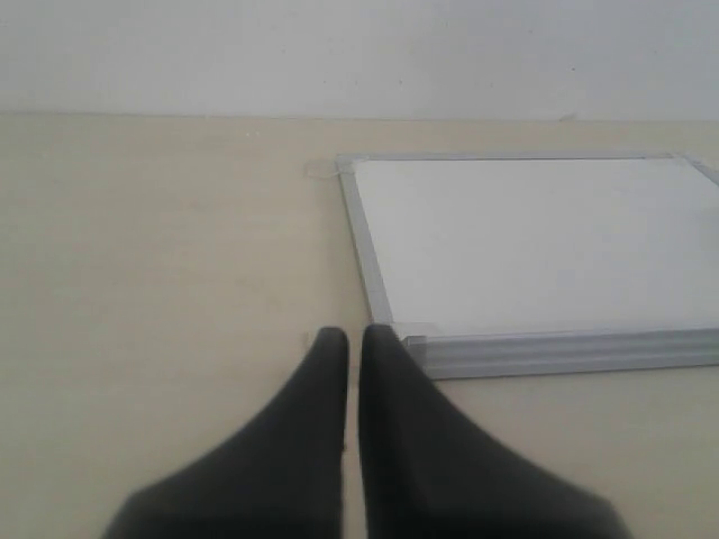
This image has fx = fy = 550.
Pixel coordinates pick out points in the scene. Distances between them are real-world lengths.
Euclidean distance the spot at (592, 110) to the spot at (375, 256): 43 centimetres
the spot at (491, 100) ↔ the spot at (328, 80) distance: 20 centimetres
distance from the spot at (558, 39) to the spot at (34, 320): 60 centimetres
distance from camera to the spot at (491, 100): 69 centimetres
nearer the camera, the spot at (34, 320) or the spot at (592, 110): the spot at (34, 320)
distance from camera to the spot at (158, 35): 60 centimetres
